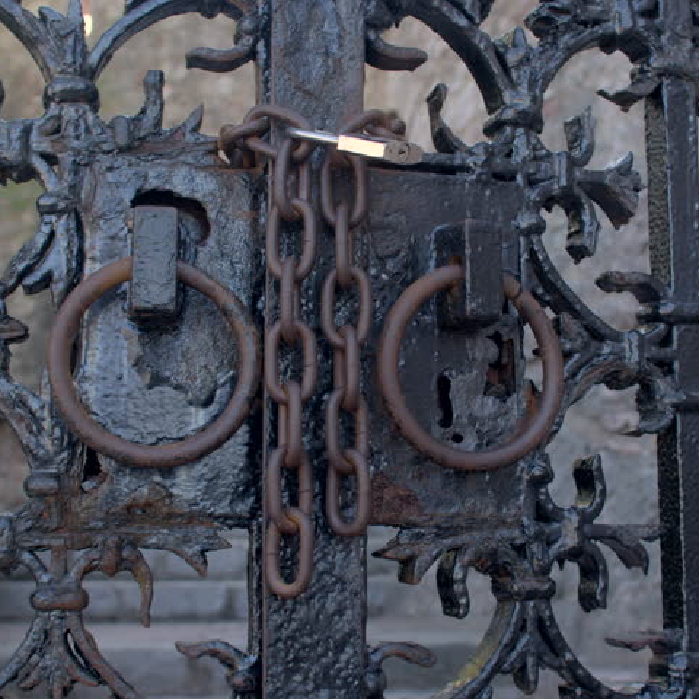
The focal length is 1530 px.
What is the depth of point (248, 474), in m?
0.902
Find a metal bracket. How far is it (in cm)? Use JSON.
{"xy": [155, 265], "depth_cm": 87.5}
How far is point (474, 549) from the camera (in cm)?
92.1
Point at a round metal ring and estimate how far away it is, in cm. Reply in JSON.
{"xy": [118, 443], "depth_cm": 85.6}
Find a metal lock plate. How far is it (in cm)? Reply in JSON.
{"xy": [168, 334], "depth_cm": 90.2}
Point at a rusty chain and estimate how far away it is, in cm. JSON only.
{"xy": [302, 337], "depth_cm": 84.6}
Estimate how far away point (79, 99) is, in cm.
91.4
